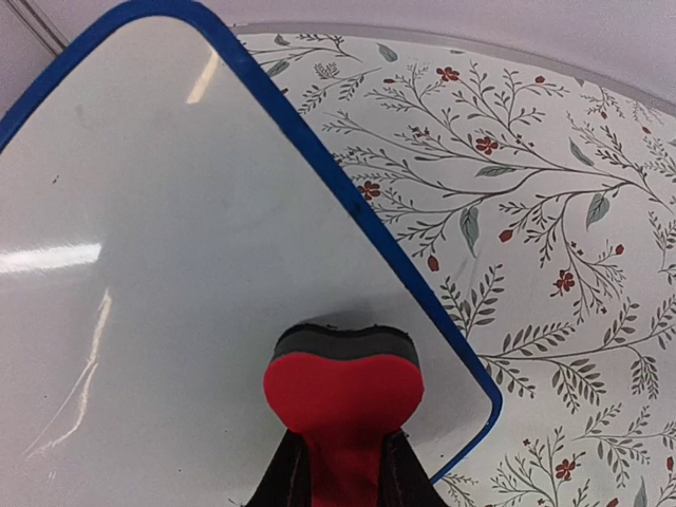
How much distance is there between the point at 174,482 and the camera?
0.094 metres

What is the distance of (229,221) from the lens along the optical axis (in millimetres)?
79

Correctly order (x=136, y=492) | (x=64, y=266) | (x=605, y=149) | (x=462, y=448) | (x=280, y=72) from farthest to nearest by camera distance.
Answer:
(x=280, y=72), (x=605, y=149), (x=462, y=448), (x=136, y=492), (x=64, y=266)

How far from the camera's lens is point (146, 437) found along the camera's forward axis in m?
0.086

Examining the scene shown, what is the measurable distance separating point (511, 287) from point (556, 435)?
0.093m

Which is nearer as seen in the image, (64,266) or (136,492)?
(64,266)

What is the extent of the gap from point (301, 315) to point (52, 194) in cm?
6.8

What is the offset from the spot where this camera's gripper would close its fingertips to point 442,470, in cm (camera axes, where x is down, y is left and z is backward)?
(5.3, -4.8, -5.4)

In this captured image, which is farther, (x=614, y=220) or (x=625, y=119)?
(x=625, y=119)

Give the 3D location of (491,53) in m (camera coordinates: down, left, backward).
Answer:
(-0.172, -0.132, -0.261)

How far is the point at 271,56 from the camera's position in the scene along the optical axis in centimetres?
29.9

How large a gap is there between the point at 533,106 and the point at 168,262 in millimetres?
273

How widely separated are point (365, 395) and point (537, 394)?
0.147 metres

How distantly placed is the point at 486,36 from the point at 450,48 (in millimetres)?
45

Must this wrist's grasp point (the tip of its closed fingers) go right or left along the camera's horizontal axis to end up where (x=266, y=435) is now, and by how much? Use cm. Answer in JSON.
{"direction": "left", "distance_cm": 2.4}

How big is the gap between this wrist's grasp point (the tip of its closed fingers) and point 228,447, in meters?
0.037

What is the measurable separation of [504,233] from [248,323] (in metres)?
0.175

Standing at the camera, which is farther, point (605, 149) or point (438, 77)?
point (438, 77)

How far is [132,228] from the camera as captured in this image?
0.071 meters

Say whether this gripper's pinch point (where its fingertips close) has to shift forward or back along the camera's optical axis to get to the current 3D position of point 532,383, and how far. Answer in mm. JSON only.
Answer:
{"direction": "forward", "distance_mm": 81}

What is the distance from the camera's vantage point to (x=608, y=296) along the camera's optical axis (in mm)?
181

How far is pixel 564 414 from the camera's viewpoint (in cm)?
16.4

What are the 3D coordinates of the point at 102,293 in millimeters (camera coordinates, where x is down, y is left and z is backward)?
(10, 56, -72)

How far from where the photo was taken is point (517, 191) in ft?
0.705

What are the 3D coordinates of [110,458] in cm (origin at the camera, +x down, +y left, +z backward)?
(6.4, 7.1, -8.3)

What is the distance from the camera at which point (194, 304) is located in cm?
8.1

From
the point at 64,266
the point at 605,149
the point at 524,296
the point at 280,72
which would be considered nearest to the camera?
the point at 64,266
